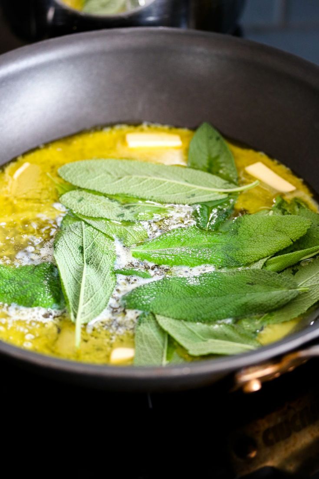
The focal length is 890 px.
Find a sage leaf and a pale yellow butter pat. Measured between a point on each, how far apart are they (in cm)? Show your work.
Sage leaf: pixel (147, 180), depth ~ 38.0 cm
Pale yellow butter pat: pixel (152, 140), depth ~ 41.2 cm
Gap in the image plane ~ 2.1 cm
Depth gap = 41.2 - 38.0 = 3.2 cm
Distance = sqrt(gap in the image plane**2 + depth gap**2) = sqrt(2.1**2 + 3.2**2) = 3.8 cm
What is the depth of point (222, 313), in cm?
32.0
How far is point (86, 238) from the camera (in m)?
0.35
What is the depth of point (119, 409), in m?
0.31
